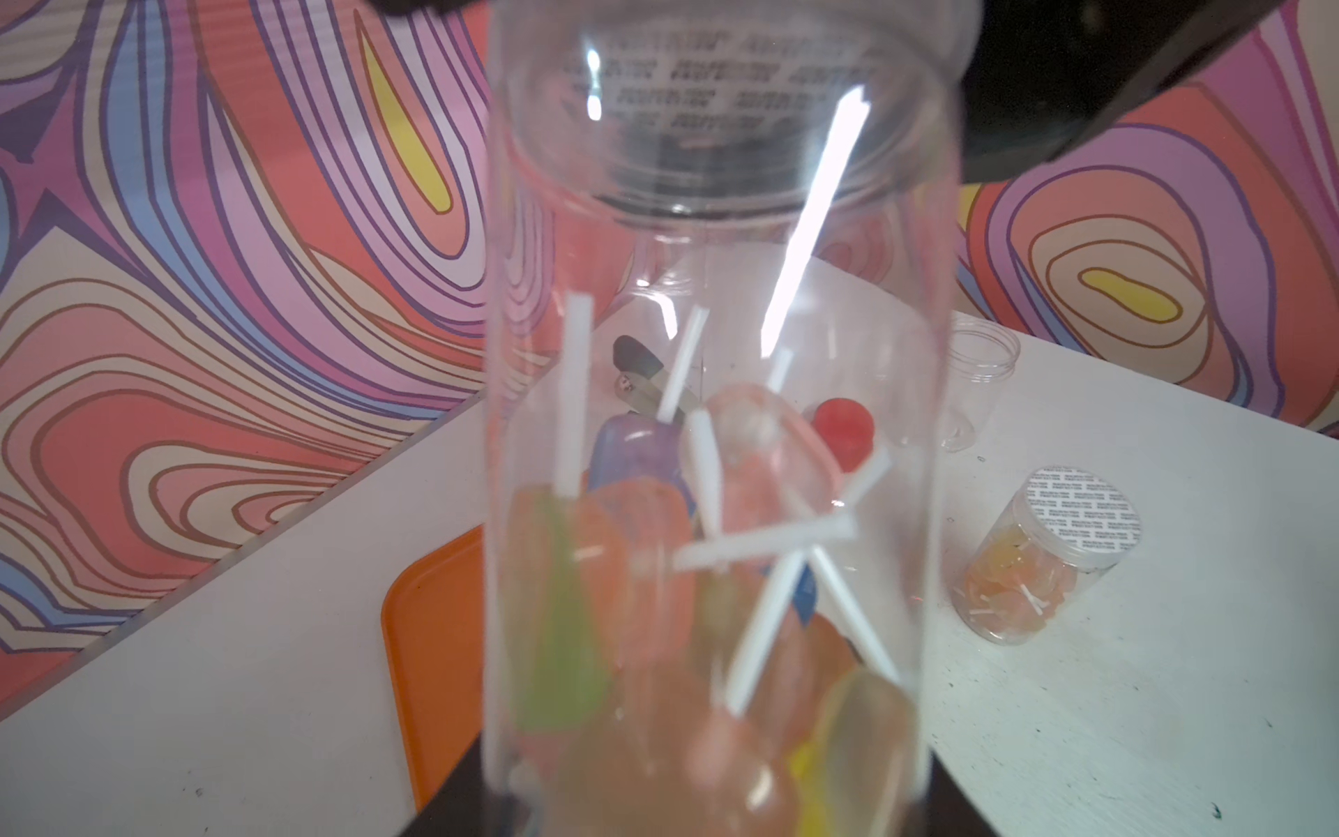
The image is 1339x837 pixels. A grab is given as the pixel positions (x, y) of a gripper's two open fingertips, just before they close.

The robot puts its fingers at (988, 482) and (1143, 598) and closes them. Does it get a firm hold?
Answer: Yes

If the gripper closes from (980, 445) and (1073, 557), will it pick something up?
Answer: No

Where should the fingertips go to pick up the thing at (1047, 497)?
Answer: [[990, 494], [1128, 589]]

